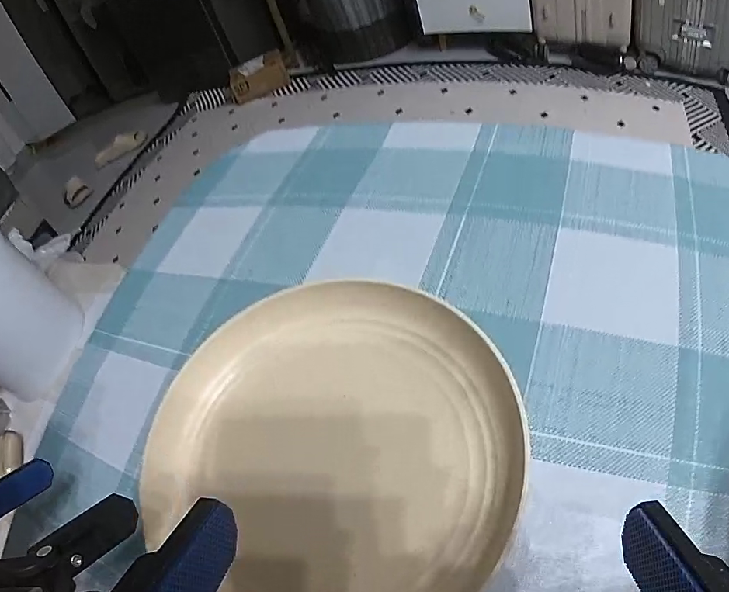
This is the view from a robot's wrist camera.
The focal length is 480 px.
- How far away does the point at 227,264 sit from the point where this was shot? A rough figure will do. Say it as you would aloud.
- thirty-seven centimetres
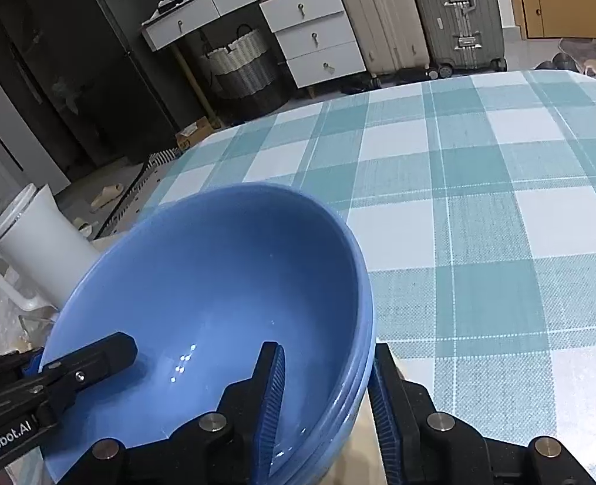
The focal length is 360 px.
- How far away does the point at 577,253 sit from the point where this was shot? A rough figure will do. Say it as you would aloud.
- twenty-two centimetres
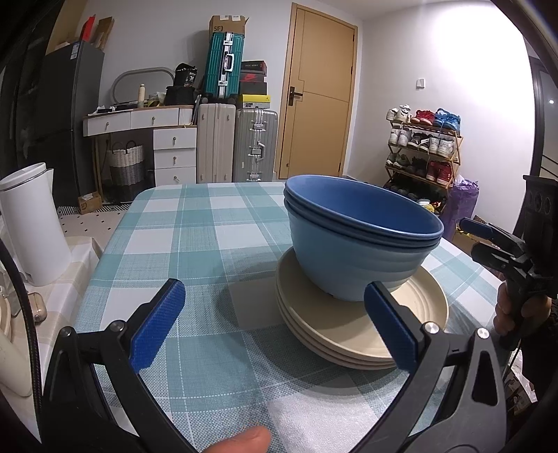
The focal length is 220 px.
- How far away does the point at 308,147 sit from the point where this was shot? A rough figure will do. Say it as you would aloud.
- two hundred eighty-nine centimetres
